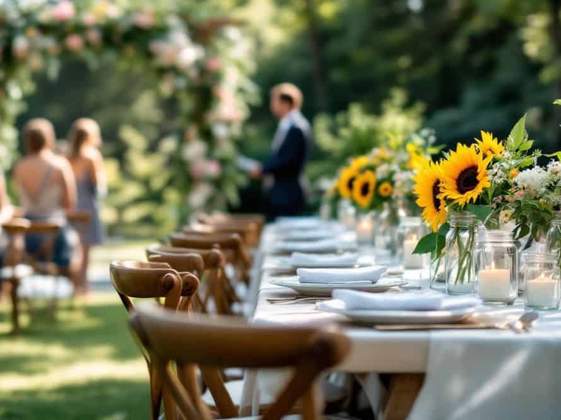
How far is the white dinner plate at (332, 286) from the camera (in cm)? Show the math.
Edges: (270, 281), (407, 282)
Real size ≈ 39.5 cm
Size in the image = sqrt((407 - 270)^2 + (282 - 281)^2) = 137 px
Focal length ≈ 910 px
Distance = focal length * real size / size in the image = 910 * 39.5 / 137 = 262.4 cm
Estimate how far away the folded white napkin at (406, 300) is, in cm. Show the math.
Edges: (334, 299), (478, 299)
Real size ≈ 33.6 cm
Size in the image = 478 - 334 = 144 px
Distance = focal length * real size / size in the image = 910 * 33.6 / 144 = 212.3 cm
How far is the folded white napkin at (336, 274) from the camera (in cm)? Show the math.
Edges: (297, 275), (385, 273)
Real size ≈ 26.3 cm
Size in the image = sqrt((385 - 297)^2 + (275 - 273)^2) = 88 px
Distance = focal length * real size / size in the image = 910 * 26.3 / 88 = 272.0 cm
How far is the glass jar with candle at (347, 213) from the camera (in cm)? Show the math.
Edges: (347, 199), (347, 228)
Real size ≈ 17.4 cm
Size in the image = 228 - 199 = 29 px
Distance = focal length * real size / size in the image = 910 * 17.4 / 29 = 546.0 cm
